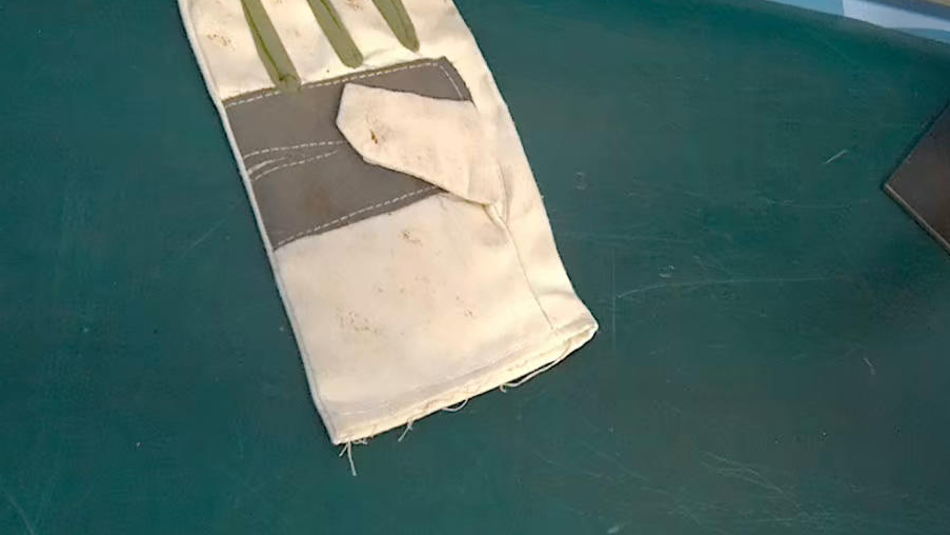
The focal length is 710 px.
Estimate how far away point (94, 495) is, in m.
0.246
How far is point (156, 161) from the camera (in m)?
0.305
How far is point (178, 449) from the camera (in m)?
0.260
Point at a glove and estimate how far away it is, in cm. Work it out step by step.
Position in the image: (435, 305)
Endpoints: (254, 208), (506, 108)
Apparent size = √((506 − 254)² + (208 − 108)²) = 271 px
True size ≈ 12.8 cm
Depth = focal length × true size / apparent size = 710 × 12.8 / 271 = 33.5 cm
